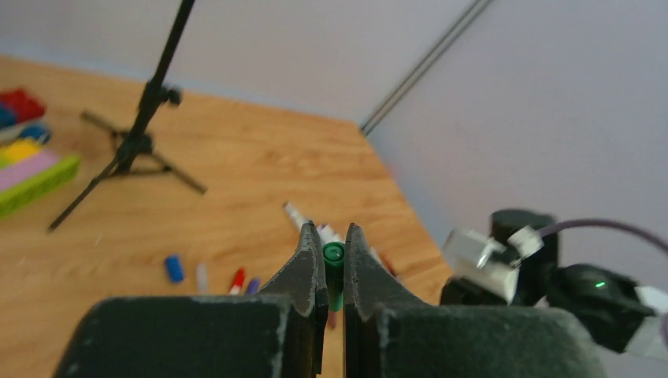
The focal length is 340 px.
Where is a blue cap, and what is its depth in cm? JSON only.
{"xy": [172, 261], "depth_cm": 40.0}
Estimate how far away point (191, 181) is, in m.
0.491
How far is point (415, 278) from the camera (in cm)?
69.7
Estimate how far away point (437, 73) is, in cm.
88.8
